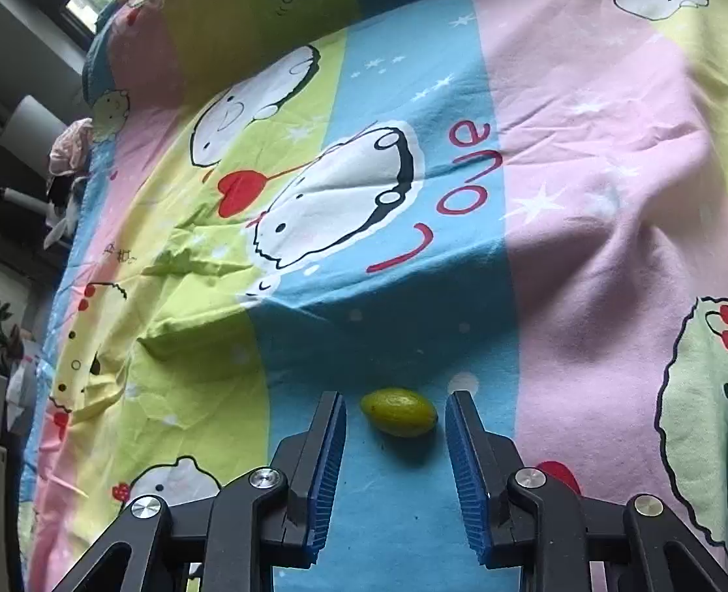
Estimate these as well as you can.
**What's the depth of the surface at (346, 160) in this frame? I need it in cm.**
Roughly 21.6 centimeters

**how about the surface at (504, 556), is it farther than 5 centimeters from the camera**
Yes

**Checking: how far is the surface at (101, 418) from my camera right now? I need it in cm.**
Roughly 26.2 centimeters

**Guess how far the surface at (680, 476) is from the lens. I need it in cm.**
Roughly 7.5 centimeters

